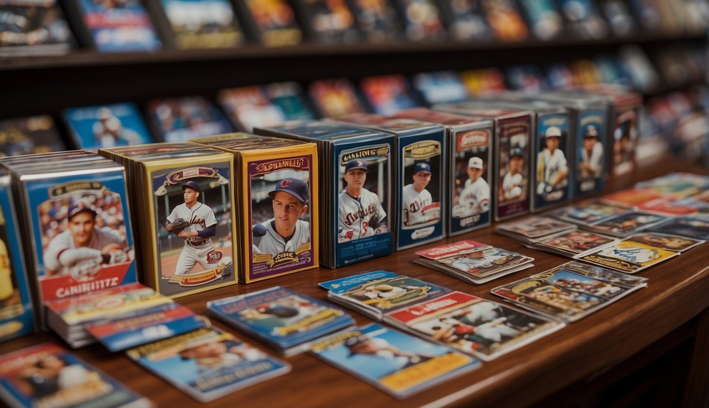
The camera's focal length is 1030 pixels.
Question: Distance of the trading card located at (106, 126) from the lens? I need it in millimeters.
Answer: 901 millimeters.

